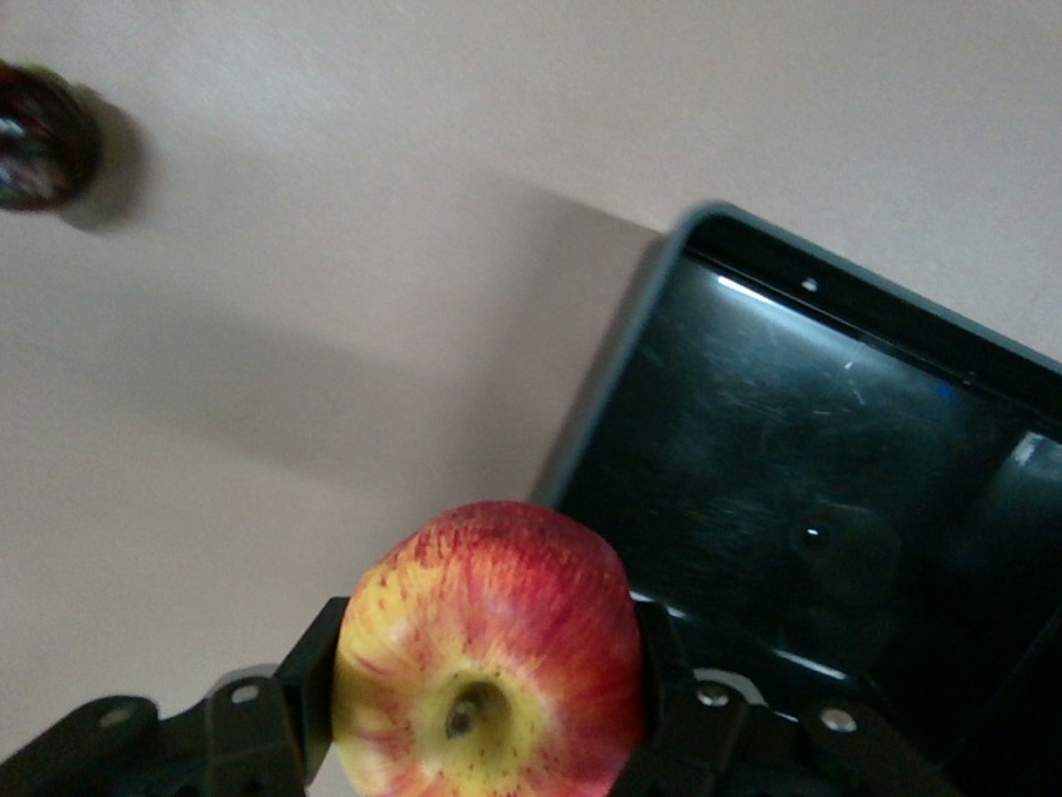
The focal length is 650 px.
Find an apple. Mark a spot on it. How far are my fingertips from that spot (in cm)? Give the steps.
Where the fingertips would meet: at (495, 649), depth ≈ 16.4 cm
Apple: at (492, 656), depth ≈ 12.7 cm
Ahead = object depth − fingertip depth = 12.7 − 16.4 = -3.7 cm
Right of the fingertips ≈ 0.2 cm
Down from the fingertips ≈ -1.3 cm
Total distance = √(ahead² + right² + down²) = √((-3.7)² + 0.2² + (-1.3)²) = 3.9 cm
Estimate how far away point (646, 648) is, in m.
0.135
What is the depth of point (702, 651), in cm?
37.2
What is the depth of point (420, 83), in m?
0.297
